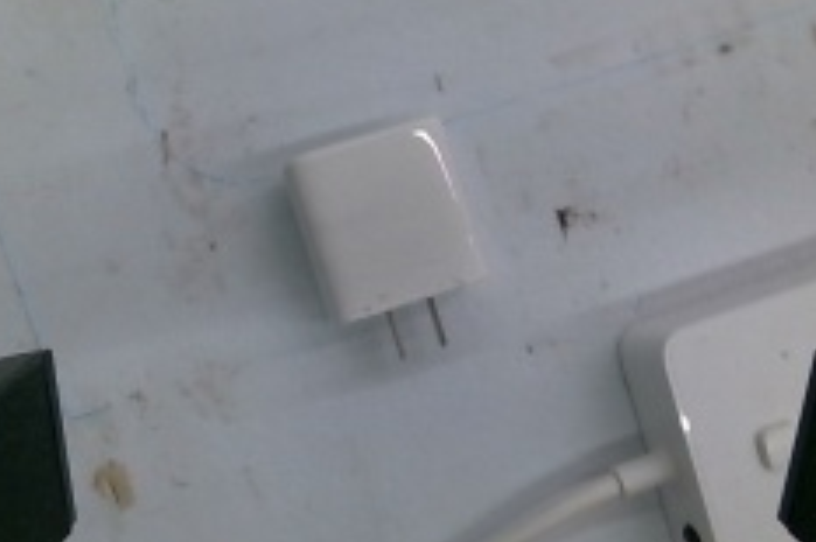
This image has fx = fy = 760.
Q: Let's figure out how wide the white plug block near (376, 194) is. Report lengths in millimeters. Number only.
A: 44
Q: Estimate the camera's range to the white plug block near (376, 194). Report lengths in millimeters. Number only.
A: 210
